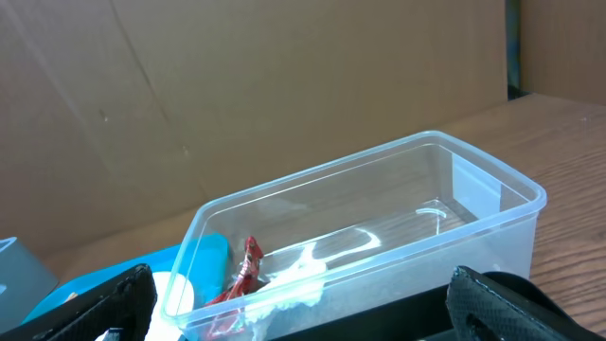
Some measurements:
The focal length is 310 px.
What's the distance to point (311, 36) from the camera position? The camera is 0.549 metres from point (311, 36).
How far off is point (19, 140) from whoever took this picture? Somewhere near 0.550 metres.
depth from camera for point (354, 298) About 0.244 metres.
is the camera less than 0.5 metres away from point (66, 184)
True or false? false
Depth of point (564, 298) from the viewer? I'd estimate 0.252 metres.
